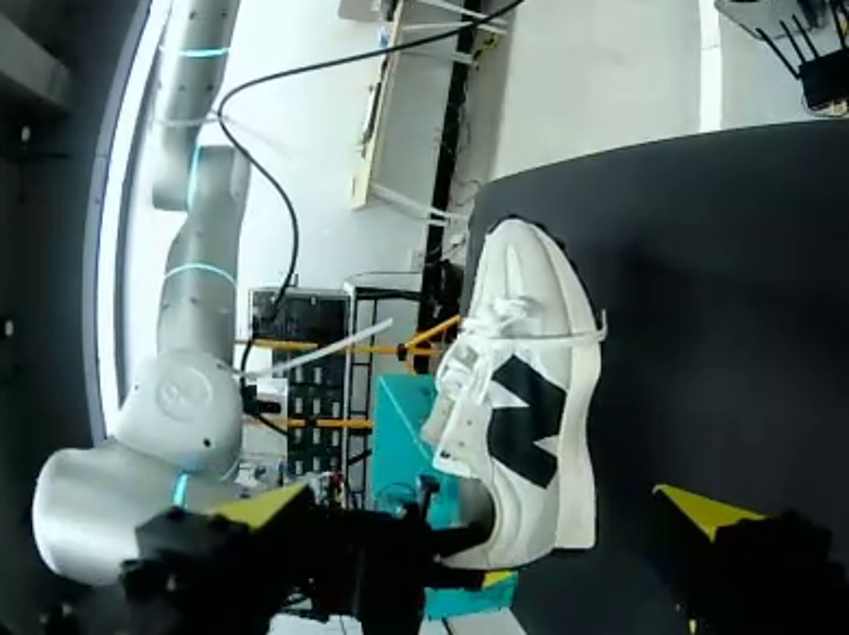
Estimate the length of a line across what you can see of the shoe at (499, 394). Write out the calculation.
Real span ≈ 12.3 cm
Edges: (438, 392), (590, 398)
Span in the image = sqrt((590 - 438)^2 + (398 - 392)^2) = 152 px
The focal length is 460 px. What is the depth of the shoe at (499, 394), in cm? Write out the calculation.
Distance from the camera = focal length * real span / span in the image = 460 * 12.3 / 152 = 37.2 cm
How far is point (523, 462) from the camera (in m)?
0.34
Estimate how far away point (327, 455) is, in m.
2.98
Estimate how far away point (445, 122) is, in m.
3.28
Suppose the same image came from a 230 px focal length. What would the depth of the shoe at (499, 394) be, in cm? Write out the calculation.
Distance from the camera = focal length * real span / span in the image = 230 * 12.3 / 152 = 18.6 cm
